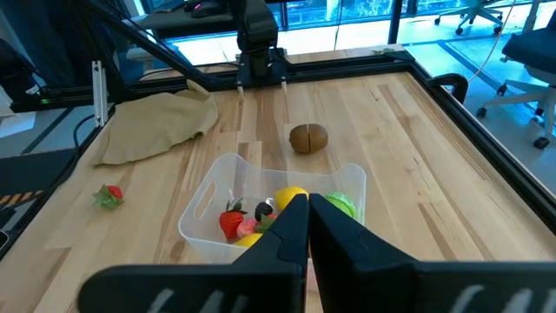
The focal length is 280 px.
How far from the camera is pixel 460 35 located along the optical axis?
127.67 inches

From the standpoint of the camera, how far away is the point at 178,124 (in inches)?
23.39

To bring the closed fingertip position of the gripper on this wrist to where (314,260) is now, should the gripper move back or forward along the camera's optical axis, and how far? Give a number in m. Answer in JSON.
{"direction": "back", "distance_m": 0.018}

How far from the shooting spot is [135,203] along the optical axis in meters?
0.443

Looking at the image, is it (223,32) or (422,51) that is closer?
(223,32)

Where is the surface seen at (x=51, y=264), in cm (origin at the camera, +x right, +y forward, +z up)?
(-30.6, 37.2, -14.1)

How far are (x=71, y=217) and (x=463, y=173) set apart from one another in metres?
0.608

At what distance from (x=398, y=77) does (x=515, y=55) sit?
5.344ft

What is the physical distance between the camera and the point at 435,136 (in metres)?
0.510

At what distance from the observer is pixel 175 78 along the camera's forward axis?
747 millimetres

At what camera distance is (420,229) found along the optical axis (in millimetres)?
368

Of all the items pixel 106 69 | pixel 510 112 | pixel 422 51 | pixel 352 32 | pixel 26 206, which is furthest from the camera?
pixel 352 32

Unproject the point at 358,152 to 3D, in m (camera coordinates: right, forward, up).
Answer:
(0.132, 0.493, 0.010)

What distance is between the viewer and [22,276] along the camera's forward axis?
0.363 m

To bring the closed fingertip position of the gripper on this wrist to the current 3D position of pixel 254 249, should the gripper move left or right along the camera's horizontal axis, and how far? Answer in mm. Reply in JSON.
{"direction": "left", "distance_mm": 17}

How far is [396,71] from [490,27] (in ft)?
12.085

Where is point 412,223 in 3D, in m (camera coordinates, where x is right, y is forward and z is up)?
(0.173, 0.375, -0.087)

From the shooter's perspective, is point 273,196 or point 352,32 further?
point 352,32

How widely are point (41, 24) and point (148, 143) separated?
1526 mm

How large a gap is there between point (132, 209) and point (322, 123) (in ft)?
1.214

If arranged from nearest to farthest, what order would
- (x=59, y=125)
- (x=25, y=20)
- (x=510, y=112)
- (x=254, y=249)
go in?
(x=254, y=249) → (x=25, y=20) → (x=510, y=112) → (x=59, y=125)

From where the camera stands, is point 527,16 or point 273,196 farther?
point 527,16

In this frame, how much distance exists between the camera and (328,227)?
0.249 ft

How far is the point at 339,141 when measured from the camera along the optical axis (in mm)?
520

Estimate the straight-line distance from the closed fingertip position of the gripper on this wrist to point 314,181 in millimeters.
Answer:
306

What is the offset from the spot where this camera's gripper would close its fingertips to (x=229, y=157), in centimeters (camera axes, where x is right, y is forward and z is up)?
(-8.6, 29.8, 1.9)

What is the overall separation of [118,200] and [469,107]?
95.09 inches
